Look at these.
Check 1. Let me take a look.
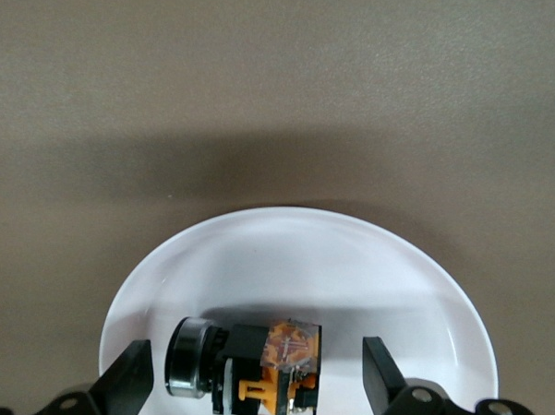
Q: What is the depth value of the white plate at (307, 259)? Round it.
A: 6 inches
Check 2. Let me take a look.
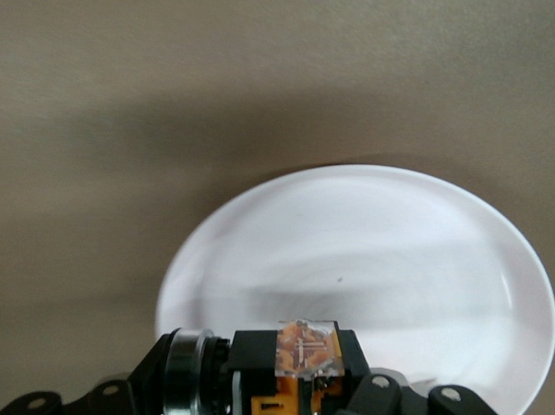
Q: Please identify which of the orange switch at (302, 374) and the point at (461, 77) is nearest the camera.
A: the orange switch at (302, 374)
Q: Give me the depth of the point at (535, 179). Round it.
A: 6 inches
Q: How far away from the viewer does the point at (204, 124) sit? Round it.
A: 6 inches
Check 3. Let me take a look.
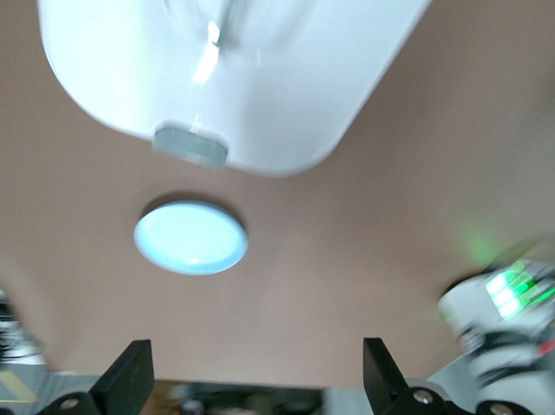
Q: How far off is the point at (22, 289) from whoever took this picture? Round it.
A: 30 inches
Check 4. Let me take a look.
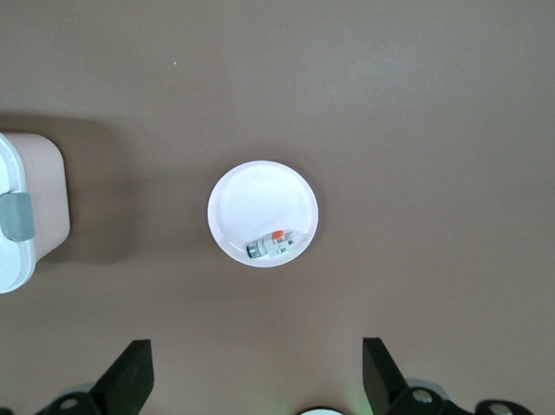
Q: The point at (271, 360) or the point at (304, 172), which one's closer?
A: the point at (304, 172)
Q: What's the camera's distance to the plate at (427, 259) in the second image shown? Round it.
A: 6 inches
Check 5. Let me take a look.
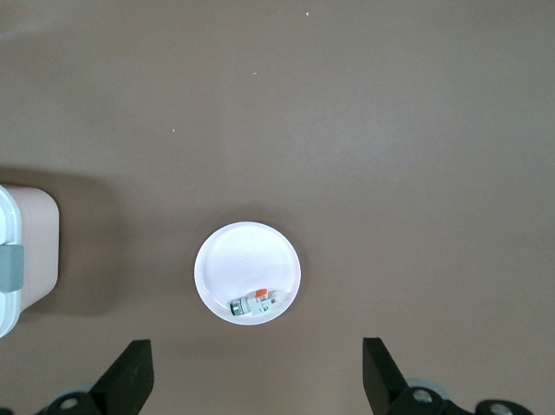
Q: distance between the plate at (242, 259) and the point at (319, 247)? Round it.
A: 5 inches
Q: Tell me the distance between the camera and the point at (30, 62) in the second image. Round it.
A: 6 inches
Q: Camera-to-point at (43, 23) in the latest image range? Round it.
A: 24 inches
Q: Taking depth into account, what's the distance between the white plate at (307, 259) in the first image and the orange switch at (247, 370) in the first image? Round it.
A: 2 inches
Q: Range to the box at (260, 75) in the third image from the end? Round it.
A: 11 inches
